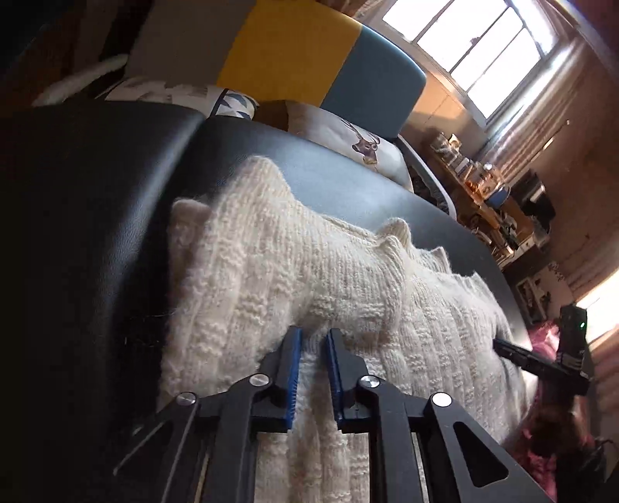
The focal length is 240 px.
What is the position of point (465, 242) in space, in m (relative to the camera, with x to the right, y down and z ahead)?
(0.396, -0.071, 0.500)

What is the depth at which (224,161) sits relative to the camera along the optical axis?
0.745 feet

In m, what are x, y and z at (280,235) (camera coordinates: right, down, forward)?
(-0.016, -0.021, 0.137)

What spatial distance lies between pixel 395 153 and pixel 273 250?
0.845 m

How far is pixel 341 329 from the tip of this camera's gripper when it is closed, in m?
0.019

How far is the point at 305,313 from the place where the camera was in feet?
0.423

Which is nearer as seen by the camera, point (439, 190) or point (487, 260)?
point (487, 260)

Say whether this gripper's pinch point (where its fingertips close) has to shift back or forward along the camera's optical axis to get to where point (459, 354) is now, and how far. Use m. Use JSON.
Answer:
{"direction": "forward", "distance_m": 0.026}

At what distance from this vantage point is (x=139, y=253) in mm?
133

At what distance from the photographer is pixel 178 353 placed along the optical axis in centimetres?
8.3

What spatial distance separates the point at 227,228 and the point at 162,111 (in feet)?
0.937

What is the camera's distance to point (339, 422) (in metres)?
0.067

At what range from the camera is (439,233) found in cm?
41.6

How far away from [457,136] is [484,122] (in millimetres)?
317

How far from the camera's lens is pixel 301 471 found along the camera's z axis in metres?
0.083

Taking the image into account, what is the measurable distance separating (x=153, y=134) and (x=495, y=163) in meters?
1.771

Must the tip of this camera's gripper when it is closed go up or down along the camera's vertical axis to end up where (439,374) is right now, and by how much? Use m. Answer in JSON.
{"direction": "down", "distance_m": 0.039}

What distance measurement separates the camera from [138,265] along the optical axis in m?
0.129

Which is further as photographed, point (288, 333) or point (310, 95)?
point (310, 95)

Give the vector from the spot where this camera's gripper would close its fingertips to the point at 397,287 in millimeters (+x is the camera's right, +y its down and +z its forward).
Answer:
(61, -23, 24)

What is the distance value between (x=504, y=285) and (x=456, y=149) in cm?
97.4

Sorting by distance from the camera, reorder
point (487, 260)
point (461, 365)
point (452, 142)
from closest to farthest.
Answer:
point (461, 365) → point (487, 260) → point (452, 142)

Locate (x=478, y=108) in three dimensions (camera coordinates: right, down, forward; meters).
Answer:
(1.128, -1.076, 0.987)

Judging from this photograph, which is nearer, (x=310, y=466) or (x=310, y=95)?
(x=310, y=466)

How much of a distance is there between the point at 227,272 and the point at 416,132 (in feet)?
4.770

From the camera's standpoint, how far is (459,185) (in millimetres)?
951

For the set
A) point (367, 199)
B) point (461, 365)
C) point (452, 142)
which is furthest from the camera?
point (452, 142)
